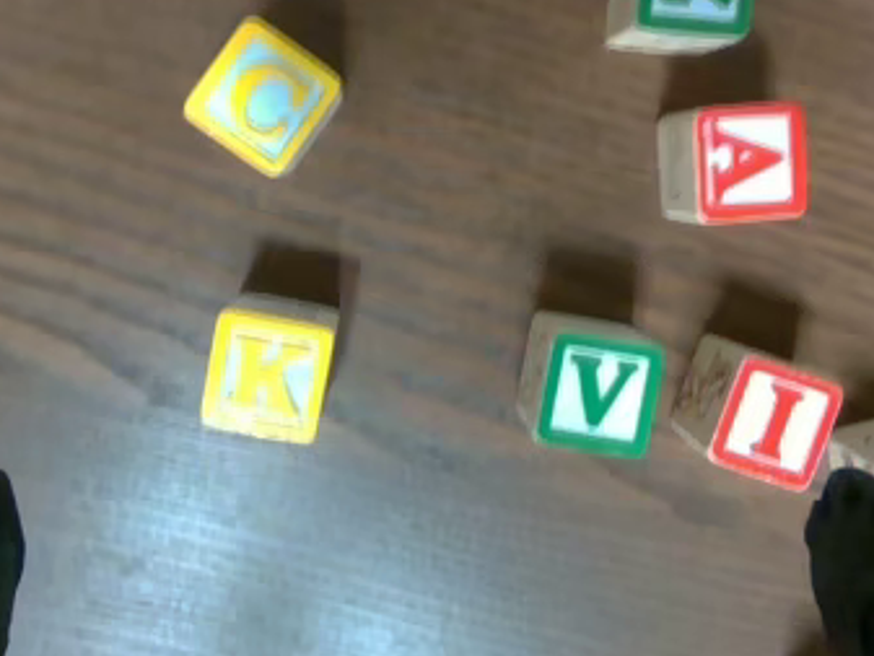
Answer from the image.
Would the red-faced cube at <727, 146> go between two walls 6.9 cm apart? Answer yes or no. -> Yes.
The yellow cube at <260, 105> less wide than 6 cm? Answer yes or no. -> Yes.
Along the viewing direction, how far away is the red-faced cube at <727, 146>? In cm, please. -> 21.7 cm.
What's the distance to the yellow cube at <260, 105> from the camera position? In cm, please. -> 21.1 cm.
